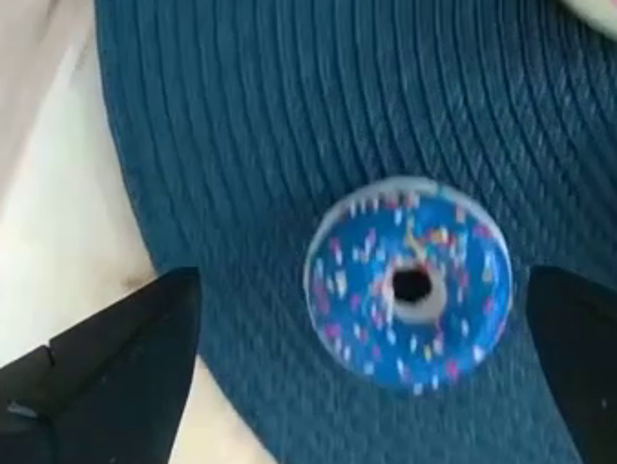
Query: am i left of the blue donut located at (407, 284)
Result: Yes.
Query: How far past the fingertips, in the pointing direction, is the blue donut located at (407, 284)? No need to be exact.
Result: Around 0.03 metres.
